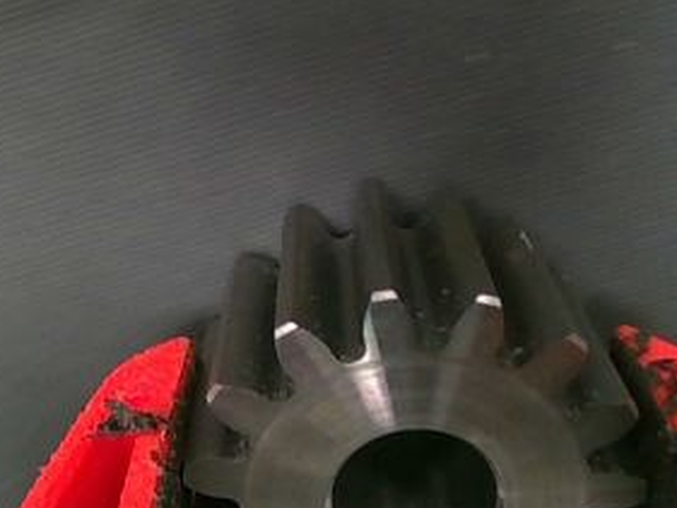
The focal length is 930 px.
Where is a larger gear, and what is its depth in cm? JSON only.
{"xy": [413, 482], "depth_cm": 8.7}
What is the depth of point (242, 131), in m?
0.102
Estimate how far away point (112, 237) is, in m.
0.105
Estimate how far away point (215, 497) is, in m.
0.081
